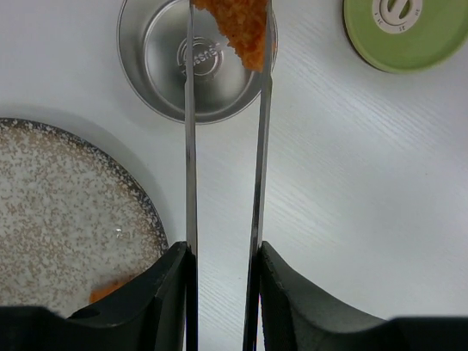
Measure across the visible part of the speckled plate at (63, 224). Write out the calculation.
Physical span ≈ 18.3 cm
Edges: (0, 118), (89, 293)
Apparent span = √((89 − 0)² + (293 − 118)²) = 196 px
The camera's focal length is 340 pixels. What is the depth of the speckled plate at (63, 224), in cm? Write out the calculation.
Distance from the camera = focal length × physical span / apparent span = 340 × 18.3 / 196 = 31.7 cm
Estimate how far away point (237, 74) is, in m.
0.300
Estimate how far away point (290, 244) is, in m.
0.341
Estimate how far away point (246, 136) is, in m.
0.315
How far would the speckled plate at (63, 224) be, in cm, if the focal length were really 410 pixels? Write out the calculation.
Distance from the camera = focal length × physical span / apparent span = 410 × 18.3 / 196 = 38.3 cm
